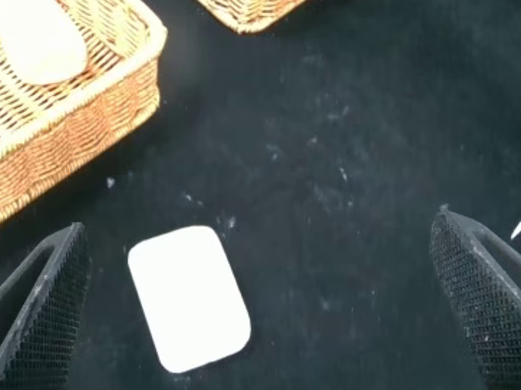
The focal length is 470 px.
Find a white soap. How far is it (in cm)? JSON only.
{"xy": [197, 319], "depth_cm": 28.2}
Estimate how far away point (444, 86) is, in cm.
41.5
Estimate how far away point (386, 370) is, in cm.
30.8
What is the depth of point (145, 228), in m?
0.32
